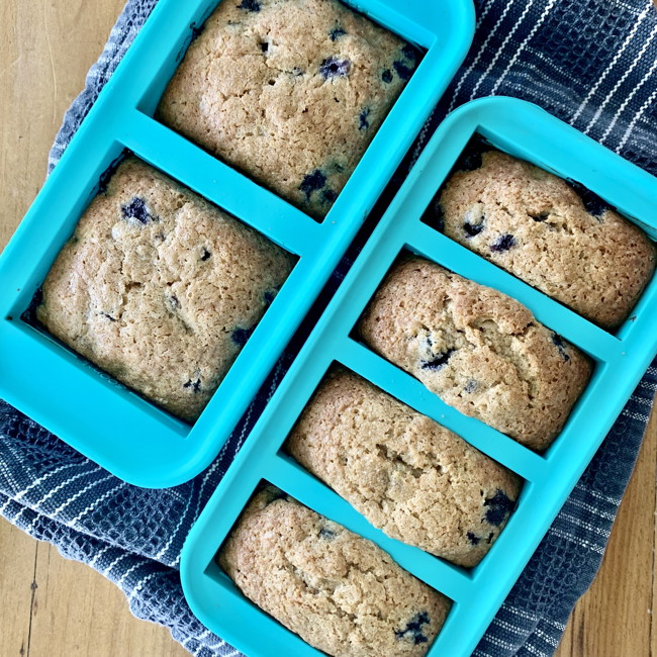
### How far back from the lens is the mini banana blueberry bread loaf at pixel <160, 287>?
Depth: 0.635m.

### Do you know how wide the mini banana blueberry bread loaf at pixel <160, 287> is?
Probably around 0.115m.

